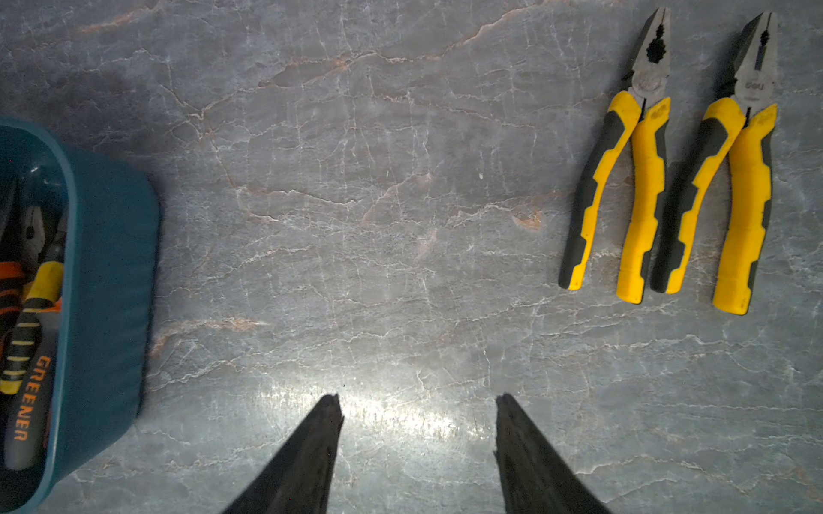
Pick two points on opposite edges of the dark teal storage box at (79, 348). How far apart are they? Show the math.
True size: about 19.9 cm
Endpoints: (79, 150), (79, 465)
Apparent size = 465 - 150 = 315 px
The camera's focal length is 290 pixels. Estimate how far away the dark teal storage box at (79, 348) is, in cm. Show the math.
Depth = focal length * true size / apparent size = 290 * 19.9 / 315 = 18.3 cm
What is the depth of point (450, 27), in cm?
21.4
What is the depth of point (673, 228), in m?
0.19
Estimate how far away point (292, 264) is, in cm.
23.1
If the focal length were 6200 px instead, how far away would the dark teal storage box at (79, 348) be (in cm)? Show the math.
Depth = focal length * true size / apparent size = 6200 * 19.9 / 315 = 391.7 cm
